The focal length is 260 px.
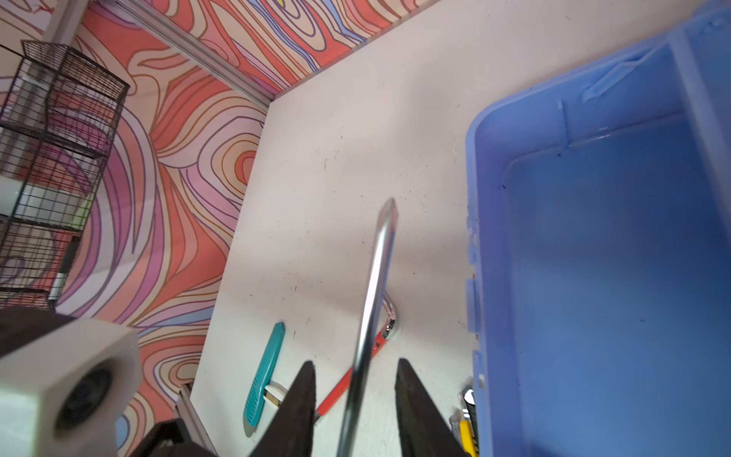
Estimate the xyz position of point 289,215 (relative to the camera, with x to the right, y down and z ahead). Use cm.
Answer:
(-11.6, -2.3, 48.1)

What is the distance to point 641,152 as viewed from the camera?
0.18m

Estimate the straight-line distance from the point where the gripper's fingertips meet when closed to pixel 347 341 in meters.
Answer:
0.23

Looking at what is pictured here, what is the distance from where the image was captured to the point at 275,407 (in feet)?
1.22

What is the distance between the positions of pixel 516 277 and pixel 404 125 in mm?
221

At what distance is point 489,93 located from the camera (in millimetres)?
269

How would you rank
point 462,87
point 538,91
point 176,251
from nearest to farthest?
point 538,91, point 462,87, point 176,251

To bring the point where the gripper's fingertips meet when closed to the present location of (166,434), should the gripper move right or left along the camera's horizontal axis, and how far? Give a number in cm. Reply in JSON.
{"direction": "left", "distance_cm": 10.0}

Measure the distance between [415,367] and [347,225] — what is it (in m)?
0.19

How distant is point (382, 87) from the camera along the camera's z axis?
39.2 centimetres

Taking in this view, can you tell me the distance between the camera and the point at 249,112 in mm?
709

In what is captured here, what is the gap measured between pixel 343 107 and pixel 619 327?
42.5 centimetres

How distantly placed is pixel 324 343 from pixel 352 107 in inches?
13.72

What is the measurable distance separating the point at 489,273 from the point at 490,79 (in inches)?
8.31

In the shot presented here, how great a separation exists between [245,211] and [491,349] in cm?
59.0

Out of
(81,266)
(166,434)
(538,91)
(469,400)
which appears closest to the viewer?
(166,434)

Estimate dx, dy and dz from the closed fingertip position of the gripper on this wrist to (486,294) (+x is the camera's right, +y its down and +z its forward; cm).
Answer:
(8.7, -1.1, 6.7)

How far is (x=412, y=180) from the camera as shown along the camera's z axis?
30.9cm

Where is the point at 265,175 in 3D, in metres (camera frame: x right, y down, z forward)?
(-0.199, -0.116, 0.599)

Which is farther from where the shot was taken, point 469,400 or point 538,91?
point 469,400

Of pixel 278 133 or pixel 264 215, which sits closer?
pixel 264 215

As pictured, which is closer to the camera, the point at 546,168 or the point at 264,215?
the point at 546,168

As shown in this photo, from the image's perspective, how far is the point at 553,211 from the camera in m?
0.20

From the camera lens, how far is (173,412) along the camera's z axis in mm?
615

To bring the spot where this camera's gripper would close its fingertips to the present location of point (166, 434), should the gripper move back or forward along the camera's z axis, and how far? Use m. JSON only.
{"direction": "forward", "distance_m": 0.045}

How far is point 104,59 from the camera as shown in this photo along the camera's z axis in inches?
20.20

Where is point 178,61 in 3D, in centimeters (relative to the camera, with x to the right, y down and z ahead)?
(-40.0, -36.4, 59.5)
